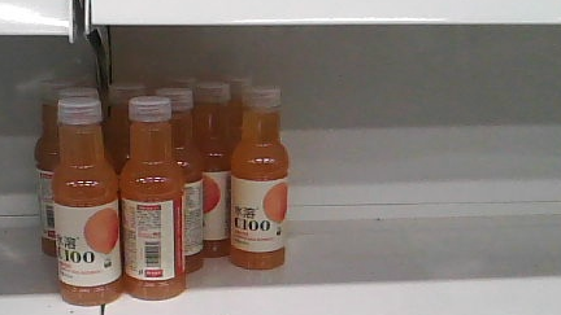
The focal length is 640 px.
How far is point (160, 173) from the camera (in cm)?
61.1
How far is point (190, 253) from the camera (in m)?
0.700
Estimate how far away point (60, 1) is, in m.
0.429
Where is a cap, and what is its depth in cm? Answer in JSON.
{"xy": [149, 109], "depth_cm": 59.4}
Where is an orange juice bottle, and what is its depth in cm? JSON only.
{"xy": [259, 158], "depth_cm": 68.5}
